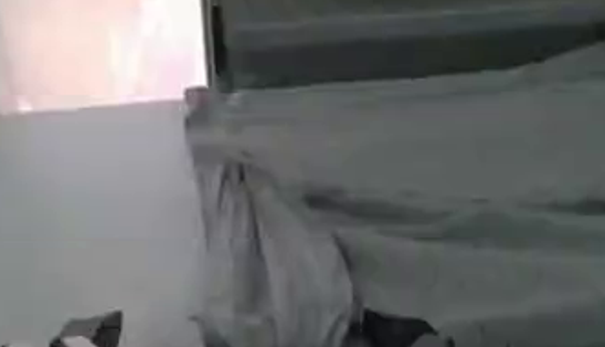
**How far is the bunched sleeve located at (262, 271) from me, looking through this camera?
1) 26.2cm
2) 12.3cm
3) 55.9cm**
1

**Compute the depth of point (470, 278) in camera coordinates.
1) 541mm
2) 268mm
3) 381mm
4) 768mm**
2

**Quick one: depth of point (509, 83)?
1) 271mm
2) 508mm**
2

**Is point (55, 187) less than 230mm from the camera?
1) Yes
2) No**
2

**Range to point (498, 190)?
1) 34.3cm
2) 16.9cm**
1

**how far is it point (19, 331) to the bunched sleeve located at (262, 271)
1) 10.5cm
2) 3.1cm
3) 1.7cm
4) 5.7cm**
1

